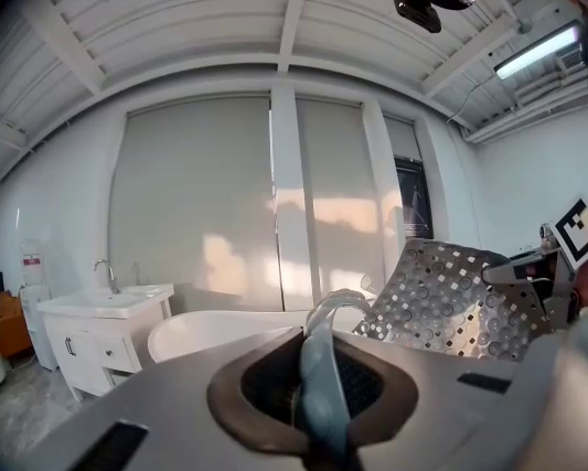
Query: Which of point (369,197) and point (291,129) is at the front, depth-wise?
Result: The closer one is point (291,129).
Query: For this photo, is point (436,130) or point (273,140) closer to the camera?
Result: Should be point (273,140).
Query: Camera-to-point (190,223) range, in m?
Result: The camera is 1.19 m from point (190,223).
